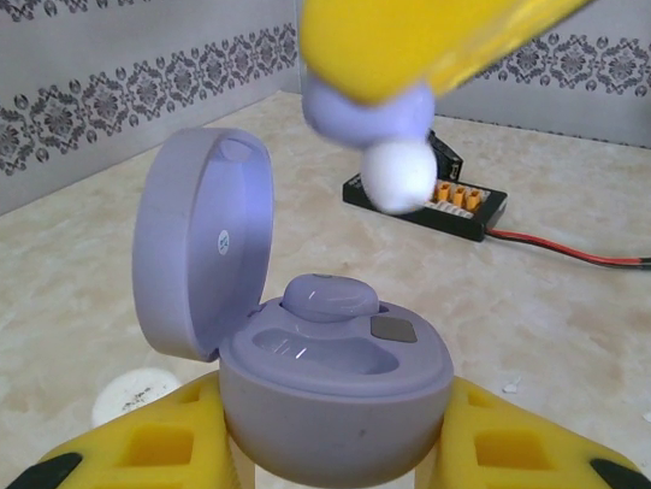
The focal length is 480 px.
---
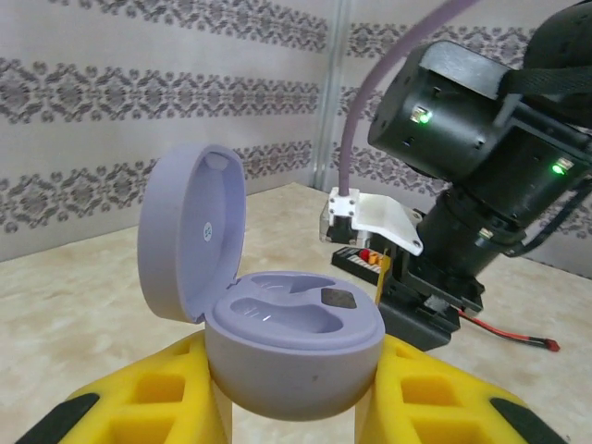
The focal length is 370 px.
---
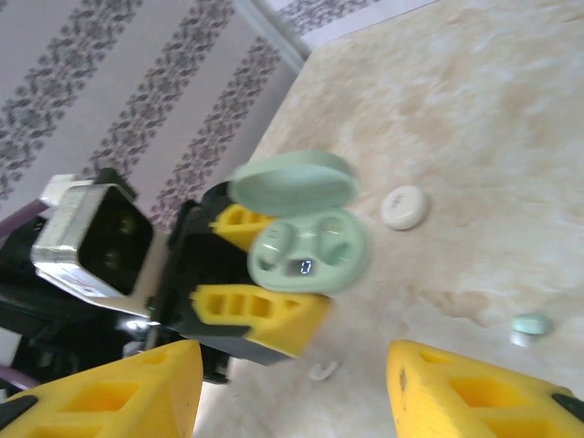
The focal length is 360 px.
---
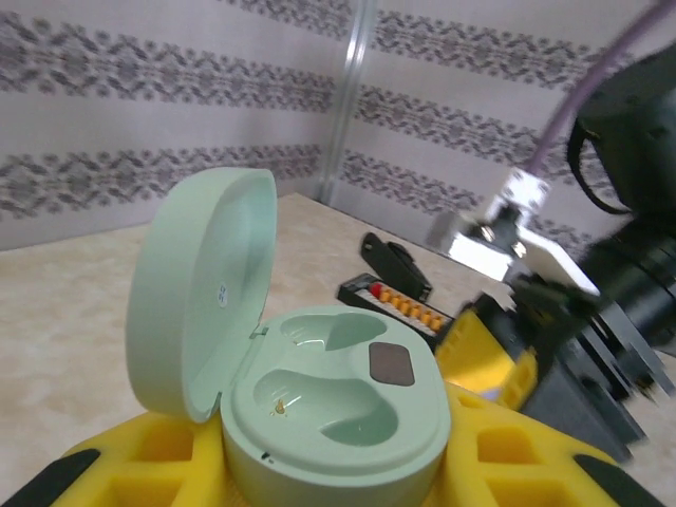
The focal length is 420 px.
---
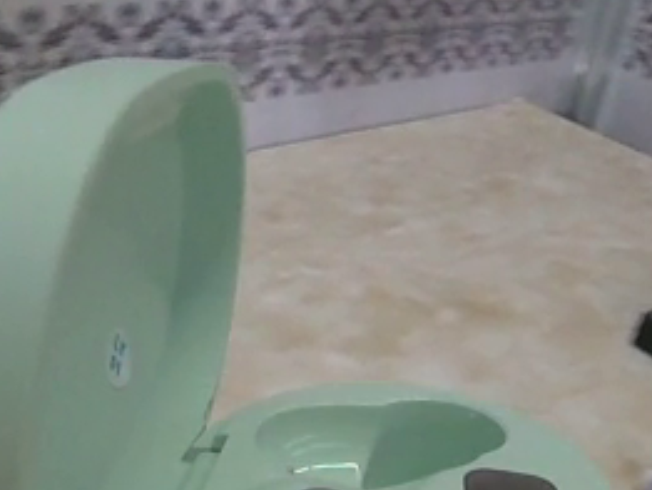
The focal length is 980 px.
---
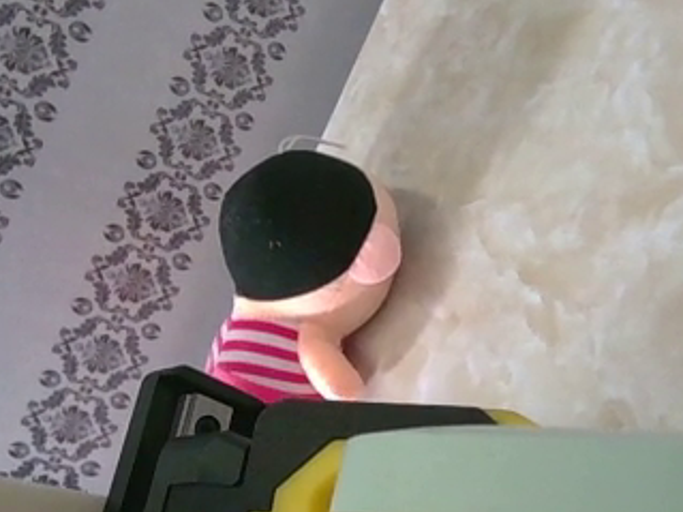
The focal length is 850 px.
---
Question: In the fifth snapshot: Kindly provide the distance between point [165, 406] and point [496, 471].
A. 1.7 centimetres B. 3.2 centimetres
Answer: B

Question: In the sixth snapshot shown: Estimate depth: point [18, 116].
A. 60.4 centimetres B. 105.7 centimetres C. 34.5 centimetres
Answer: A

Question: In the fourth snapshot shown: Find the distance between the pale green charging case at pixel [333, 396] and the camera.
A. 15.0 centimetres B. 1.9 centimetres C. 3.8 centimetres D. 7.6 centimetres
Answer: D

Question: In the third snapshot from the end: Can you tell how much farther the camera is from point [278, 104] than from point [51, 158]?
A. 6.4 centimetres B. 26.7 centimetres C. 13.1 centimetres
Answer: B

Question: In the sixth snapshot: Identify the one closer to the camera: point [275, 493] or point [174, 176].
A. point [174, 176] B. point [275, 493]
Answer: B

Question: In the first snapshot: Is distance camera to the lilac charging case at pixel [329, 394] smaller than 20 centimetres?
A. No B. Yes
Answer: B

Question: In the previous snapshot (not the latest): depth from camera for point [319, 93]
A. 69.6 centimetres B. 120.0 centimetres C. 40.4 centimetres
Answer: A

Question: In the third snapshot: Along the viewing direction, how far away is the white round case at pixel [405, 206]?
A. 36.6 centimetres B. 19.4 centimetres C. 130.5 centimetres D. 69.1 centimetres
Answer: A

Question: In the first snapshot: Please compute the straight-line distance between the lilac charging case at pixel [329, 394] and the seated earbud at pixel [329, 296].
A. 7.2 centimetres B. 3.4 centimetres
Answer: B

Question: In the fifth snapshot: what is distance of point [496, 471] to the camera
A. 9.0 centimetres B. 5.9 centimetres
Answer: A

